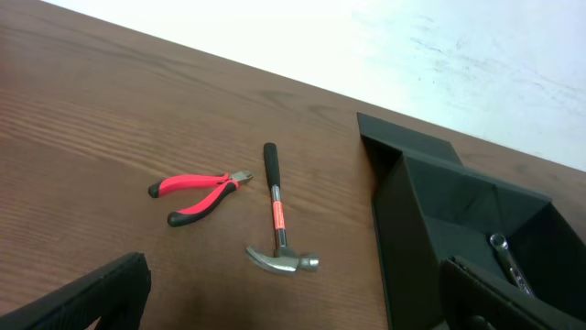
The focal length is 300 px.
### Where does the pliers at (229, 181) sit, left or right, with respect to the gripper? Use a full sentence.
With respect to the fingers, the pliers at (229, 181) is located on the left.

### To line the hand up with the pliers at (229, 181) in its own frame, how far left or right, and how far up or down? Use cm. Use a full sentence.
It's 7.0 cm left and 8.3 cm down in the gripper's frame.

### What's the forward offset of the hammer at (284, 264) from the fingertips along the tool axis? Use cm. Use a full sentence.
The gripper's remaining advance to be level with the hammer at (284, 264) is 12.8 cm.

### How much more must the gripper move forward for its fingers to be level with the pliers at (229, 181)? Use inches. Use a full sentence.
In the gripper's forward direction, the gap from the tips to the pliers at (229, 181) measures 8.1 in.

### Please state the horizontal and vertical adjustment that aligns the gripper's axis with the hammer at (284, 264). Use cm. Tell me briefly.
The gripper should go 0.9 cm left and 12.3 cm down.

